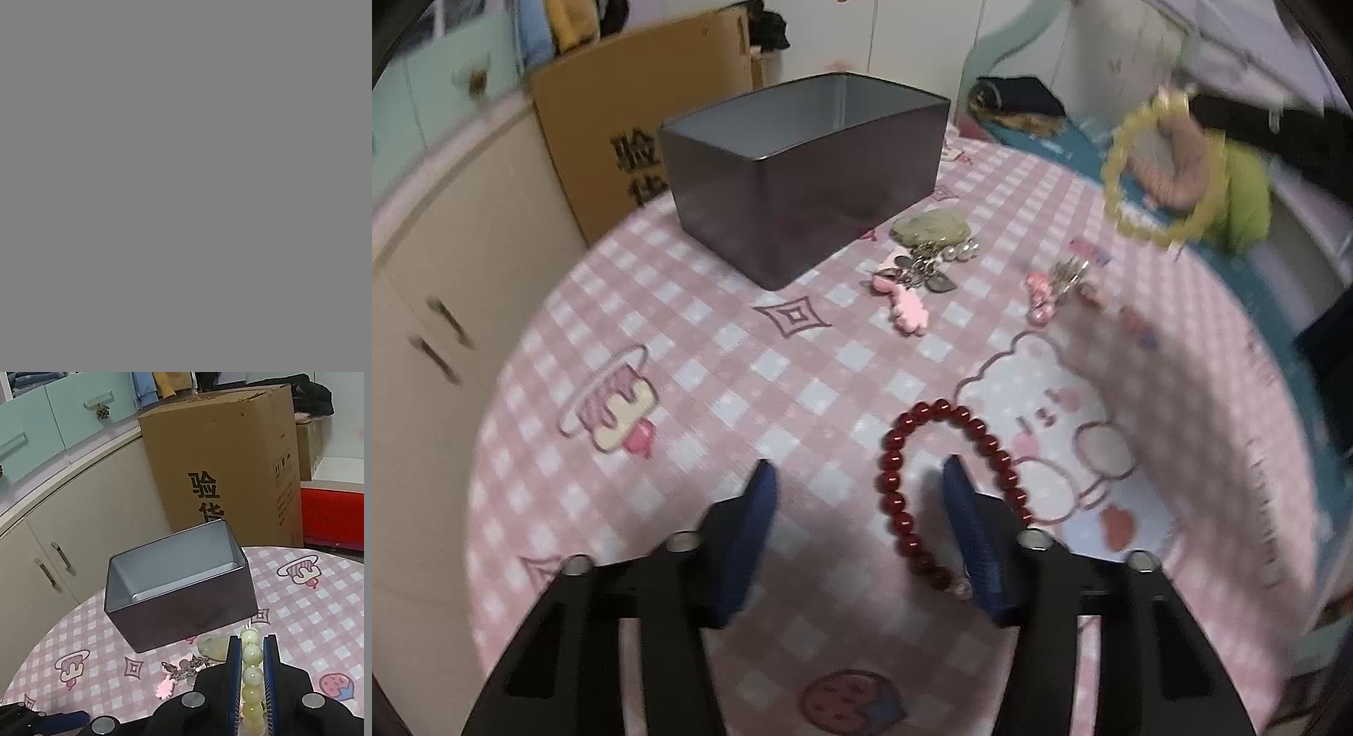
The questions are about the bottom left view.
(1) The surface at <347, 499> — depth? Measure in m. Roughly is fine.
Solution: 1.04
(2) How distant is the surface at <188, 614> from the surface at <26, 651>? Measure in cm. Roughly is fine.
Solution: 71
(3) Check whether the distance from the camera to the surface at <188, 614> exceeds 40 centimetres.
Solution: No
